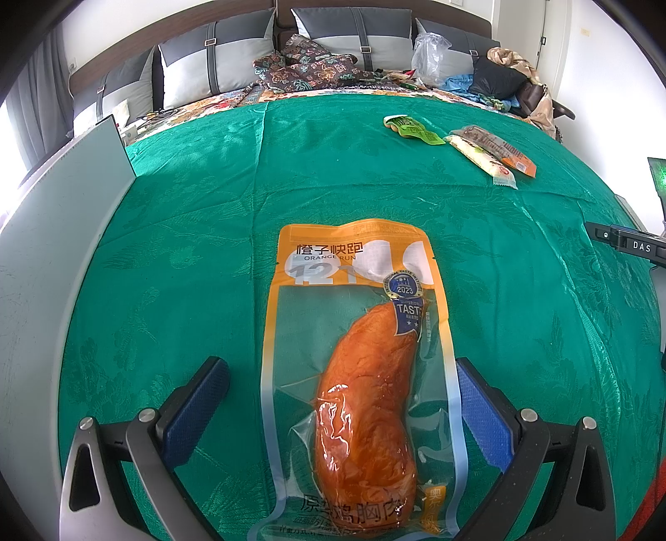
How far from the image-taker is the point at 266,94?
0.657m

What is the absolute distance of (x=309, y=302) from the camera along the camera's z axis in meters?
0.124

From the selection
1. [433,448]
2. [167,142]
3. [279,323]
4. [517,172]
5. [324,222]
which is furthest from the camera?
[167,142]

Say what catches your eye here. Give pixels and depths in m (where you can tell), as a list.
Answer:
- green snack packet (410,128): 0.244 m
- green cloth (187,233): 0.160 m
- grey box wall (62,233)
- orange chicken-breast packet (358,374): 0.091 m
- cream bar (482,160): 0.204 m

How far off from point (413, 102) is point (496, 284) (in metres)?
0.416

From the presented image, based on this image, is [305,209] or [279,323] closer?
[279,323]

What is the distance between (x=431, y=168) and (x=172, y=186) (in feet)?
0.828

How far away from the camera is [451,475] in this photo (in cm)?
7.6

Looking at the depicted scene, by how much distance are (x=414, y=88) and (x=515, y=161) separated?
784mm

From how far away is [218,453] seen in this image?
0.277ft

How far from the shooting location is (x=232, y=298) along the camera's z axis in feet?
0.425

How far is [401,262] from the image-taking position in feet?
0.445

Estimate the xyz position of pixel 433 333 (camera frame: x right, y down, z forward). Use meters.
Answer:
(0.046, 0.022, 0.113)

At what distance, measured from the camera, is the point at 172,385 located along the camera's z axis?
0.329ft

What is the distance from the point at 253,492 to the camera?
0.247 ft

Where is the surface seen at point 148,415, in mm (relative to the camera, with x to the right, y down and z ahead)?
(-62, 43, 60)

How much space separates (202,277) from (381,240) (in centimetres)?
10.7

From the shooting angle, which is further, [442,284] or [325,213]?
[325,213]
